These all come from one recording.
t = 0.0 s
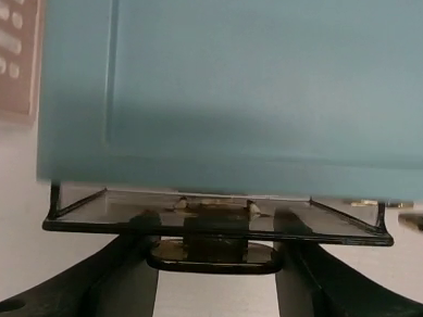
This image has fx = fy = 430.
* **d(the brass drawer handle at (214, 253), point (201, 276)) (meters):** 0.134
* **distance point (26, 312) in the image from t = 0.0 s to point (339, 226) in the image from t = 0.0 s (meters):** 0.077
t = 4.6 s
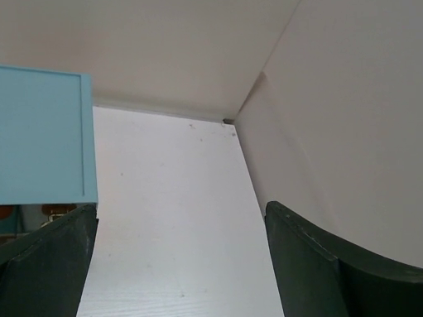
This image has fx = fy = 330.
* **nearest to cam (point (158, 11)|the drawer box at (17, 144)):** drawer box at (17, 144)
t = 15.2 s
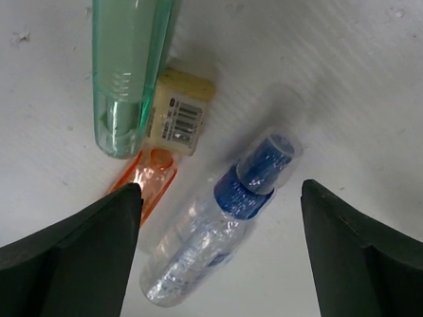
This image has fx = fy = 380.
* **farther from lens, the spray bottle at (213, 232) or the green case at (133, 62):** spray bottle
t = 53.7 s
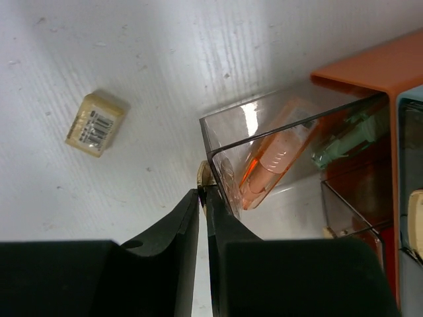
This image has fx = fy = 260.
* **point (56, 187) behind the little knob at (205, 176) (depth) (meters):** 0.035
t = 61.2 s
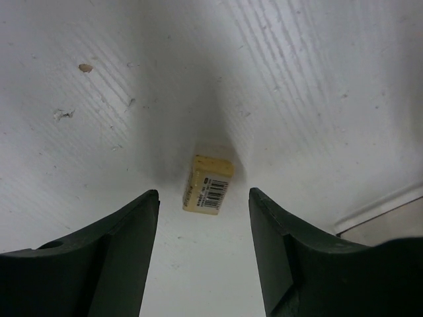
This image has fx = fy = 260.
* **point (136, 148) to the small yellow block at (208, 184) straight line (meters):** 0.044
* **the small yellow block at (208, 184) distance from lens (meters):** 0.144
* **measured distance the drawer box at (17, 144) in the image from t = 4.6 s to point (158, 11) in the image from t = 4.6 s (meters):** 0.337
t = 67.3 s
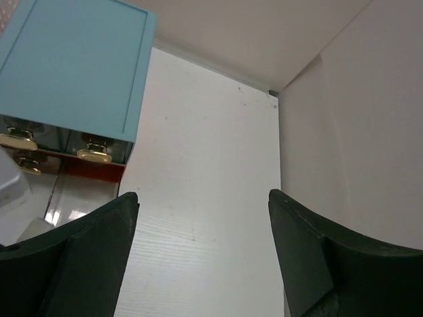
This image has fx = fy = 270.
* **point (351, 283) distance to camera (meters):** 0.060
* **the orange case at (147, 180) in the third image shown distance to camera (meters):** 0.183
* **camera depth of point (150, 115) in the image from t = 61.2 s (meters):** 0.131
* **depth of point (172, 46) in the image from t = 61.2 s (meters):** 0.113
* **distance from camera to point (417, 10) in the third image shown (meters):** 0.121
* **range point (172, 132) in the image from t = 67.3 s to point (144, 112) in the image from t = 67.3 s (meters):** 0.063
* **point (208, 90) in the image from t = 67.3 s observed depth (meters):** 0.595
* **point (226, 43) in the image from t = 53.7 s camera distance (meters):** 0.157
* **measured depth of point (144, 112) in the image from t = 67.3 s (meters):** 0.502
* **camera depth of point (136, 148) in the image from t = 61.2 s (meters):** 0.142
